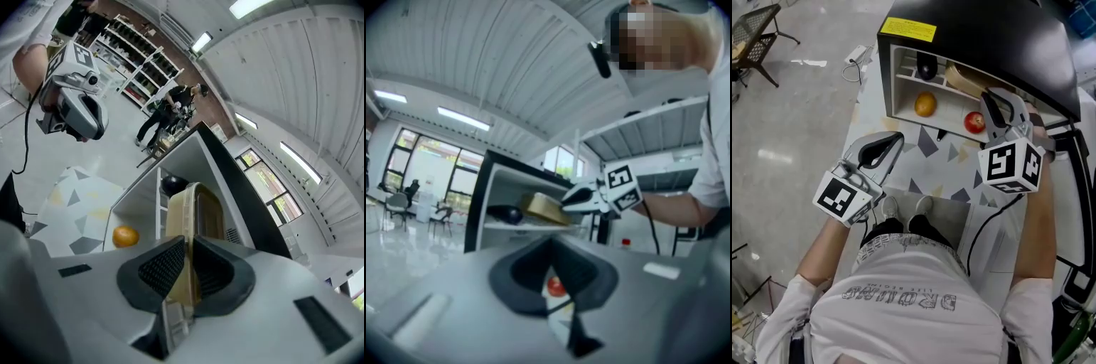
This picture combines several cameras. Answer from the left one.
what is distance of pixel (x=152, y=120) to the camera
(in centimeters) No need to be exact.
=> 196 centimeters
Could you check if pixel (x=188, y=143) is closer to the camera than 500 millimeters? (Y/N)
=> Y
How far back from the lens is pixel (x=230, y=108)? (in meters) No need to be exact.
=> 3.61 meters
